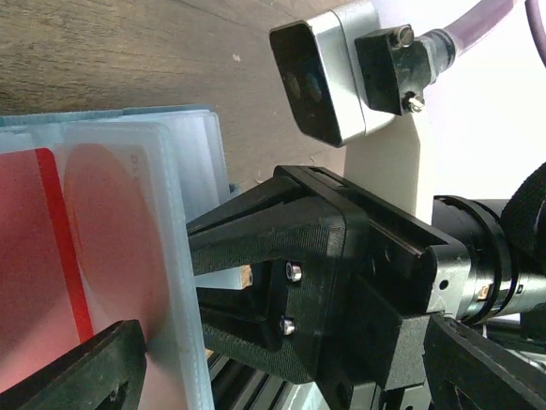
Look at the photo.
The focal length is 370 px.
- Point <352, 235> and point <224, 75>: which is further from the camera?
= point <224, 75>
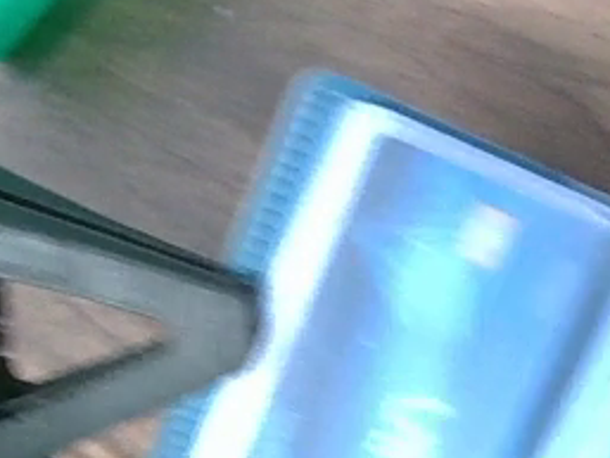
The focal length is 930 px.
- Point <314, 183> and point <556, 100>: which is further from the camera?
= point <556, 100>
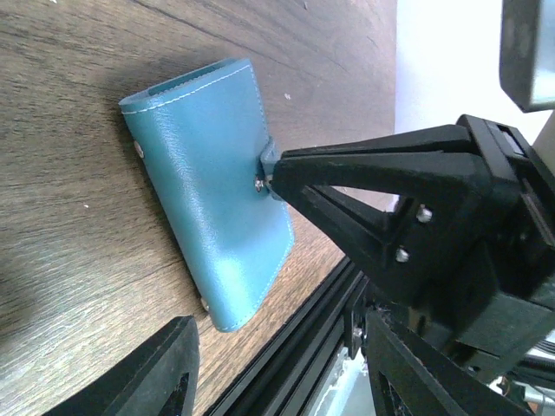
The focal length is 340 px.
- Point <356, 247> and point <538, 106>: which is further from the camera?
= point <356, 247>
